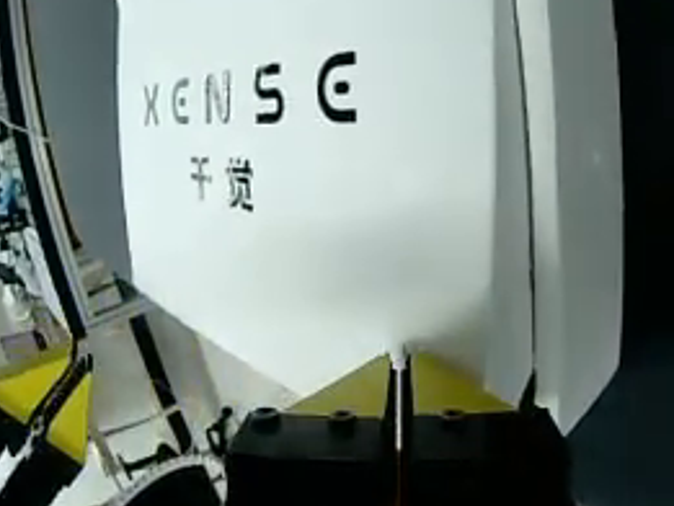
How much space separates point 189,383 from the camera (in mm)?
3300

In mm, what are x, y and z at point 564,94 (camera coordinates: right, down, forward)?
(40, -27, 86)

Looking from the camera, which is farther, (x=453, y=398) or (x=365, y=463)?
(x=453, y=398)

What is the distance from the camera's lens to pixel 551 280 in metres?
0.097

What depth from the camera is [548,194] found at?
9.0 cm

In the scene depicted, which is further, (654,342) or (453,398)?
(654,342)

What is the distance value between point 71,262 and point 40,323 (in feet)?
5.222

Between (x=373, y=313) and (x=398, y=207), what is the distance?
0.025m

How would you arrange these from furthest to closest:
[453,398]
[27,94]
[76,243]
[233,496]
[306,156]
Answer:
[76,243] > [27,94] > [306,156] > [453,398] > [233,496]

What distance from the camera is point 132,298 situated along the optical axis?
139.5cm

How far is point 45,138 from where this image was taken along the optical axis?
1.184 m

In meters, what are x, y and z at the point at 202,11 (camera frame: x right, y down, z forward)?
(-0.040, -0.068, 0.143)

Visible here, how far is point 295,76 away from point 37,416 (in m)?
0.162

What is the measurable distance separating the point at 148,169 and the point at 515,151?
0.476 feet

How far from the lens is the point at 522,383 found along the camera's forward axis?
0.105 meters

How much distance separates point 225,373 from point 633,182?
2.730m

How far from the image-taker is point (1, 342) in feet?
9.149

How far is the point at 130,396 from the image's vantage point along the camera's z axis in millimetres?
3541

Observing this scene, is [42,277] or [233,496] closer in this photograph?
[233,496]

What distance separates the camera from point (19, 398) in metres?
0.178

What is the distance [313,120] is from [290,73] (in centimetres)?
1.3

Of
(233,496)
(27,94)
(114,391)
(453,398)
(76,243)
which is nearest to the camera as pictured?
(233,496)

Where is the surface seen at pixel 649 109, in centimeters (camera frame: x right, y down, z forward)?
(7.1, -3.1, 10.7)
